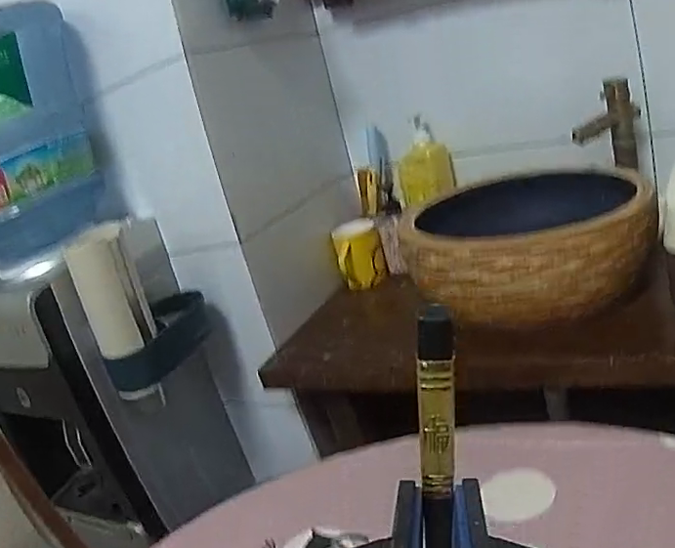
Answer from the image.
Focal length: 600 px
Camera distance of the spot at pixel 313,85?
Its depth is about 112 centimeters.
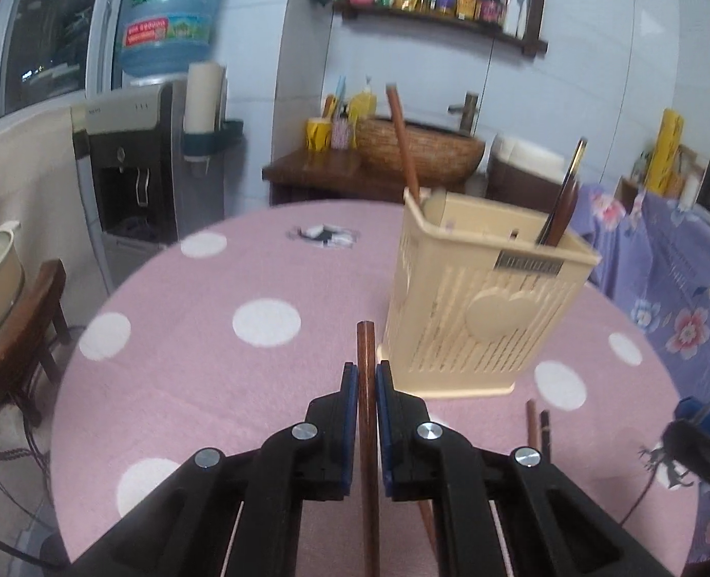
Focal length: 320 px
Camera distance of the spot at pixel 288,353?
Its depth is about 28 centimeters.
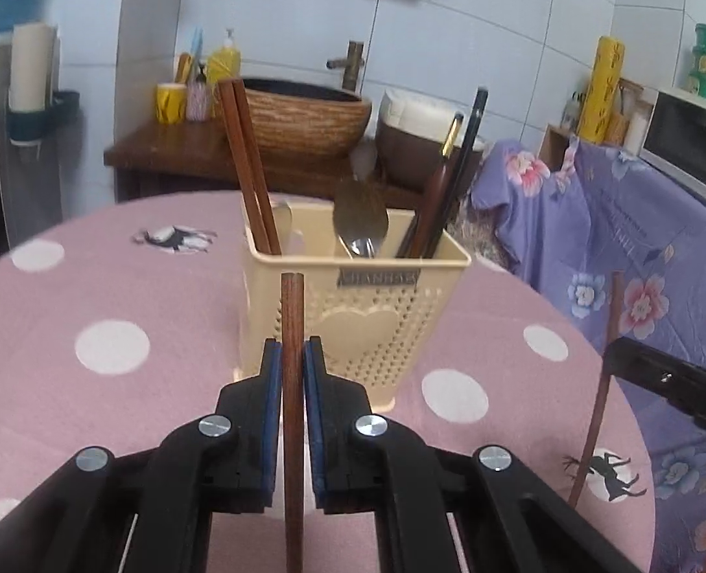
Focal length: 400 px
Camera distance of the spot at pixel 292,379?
Its depth is about 12 centimeters.
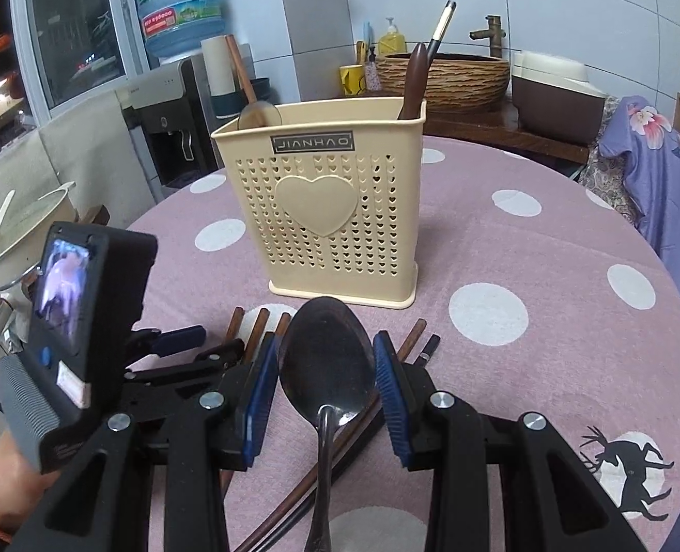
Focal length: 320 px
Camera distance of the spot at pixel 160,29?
Its depth is about 58 centimeters.
